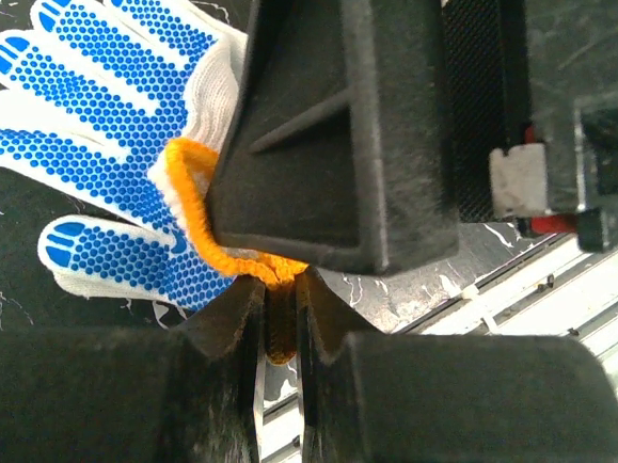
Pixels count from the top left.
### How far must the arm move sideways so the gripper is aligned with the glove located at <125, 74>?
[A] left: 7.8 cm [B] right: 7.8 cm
A

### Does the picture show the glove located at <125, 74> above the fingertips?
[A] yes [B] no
A

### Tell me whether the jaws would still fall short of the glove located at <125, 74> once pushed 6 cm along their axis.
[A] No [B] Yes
B

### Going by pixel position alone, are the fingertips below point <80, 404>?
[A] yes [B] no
B

